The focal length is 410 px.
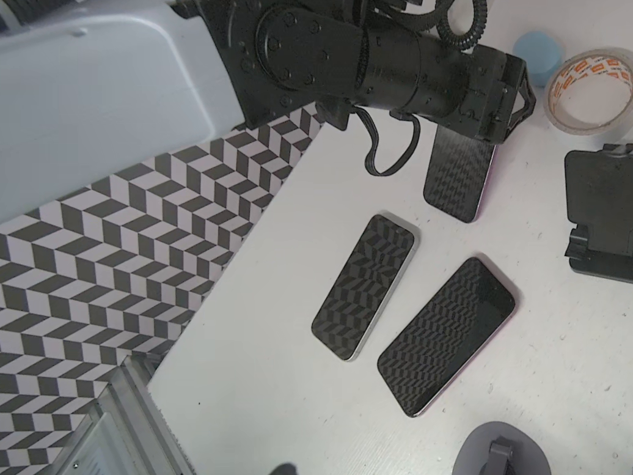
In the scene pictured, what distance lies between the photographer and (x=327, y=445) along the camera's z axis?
1.375 ft

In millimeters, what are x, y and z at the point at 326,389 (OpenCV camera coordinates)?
(14, 151, 442)

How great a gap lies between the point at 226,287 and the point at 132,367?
7.07 inches

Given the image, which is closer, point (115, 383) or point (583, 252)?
point (583, 252)

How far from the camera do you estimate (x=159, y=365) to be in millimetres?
668

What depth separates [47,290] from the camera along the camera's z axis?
1.931 feet

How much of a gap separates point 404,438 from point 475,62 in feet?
1.038

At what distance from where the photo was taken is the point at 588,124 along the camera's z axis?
344 mm

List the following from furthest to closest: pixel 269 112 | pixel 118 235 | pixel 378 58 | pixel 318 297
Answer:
pixel 118 235
pixel 318 297
pixel 378 58
pixel 269 112

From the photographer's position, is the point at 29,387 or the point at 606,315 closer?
the point at 606,315

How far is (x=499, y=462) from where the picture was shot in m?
0.291

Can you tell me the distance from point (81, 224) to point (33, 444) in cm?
30.0

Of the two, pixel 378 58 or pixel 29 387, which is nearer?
pixel 378 58

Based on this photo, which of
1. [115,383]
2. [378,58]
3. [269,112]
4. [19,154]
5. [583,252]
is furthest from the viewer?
[115,383]

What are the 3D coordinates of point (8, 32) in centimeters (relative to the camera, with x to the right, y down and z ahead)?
(-10.6, -7.0, 19.7)

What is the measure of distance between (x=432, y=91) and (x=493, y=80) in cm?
5.1

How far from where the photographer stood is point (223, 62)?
0.222 m

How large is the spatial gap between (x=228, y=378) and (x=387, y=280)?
23.4 cm

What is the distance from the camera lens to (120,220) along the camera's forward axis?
1.948 ft

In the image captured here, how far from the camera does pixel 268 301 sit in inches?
21.25

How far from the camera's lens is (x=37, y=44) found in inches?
7.59

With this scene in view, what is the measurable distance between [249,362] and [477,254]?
0.300 meters

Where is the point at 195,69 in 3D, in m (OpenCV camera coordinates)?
(-0.050, -0.071, 0.217)
